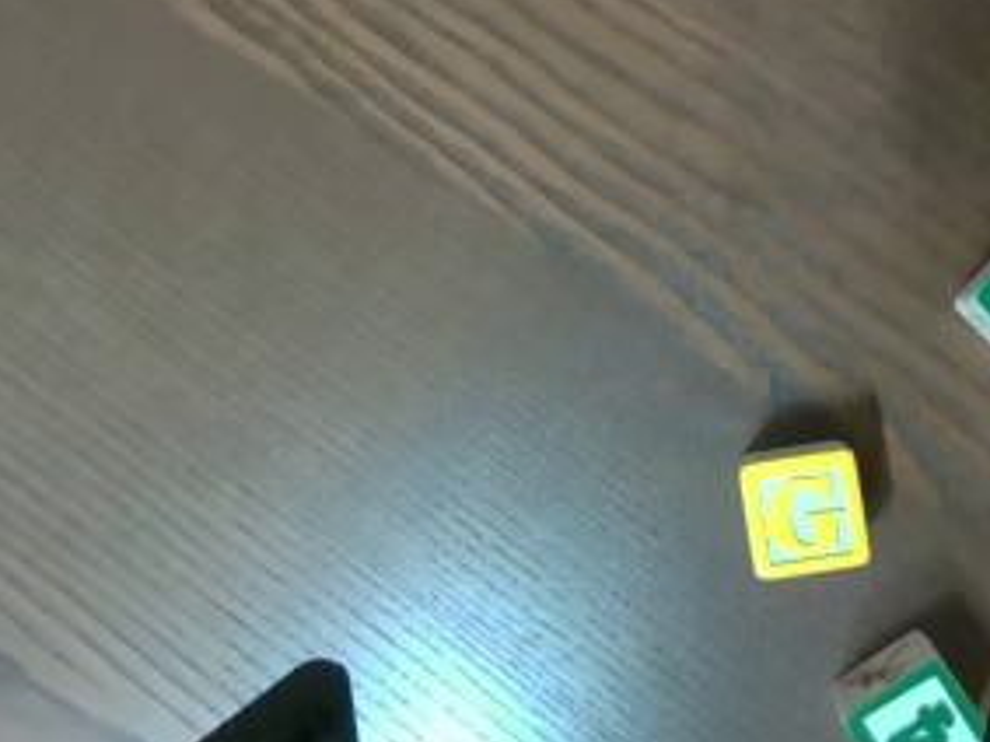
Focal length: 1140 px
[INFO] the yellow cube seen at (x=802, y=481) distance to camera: 293 millimetres.
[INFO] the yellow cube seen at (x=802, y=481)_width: 31 millimetres.
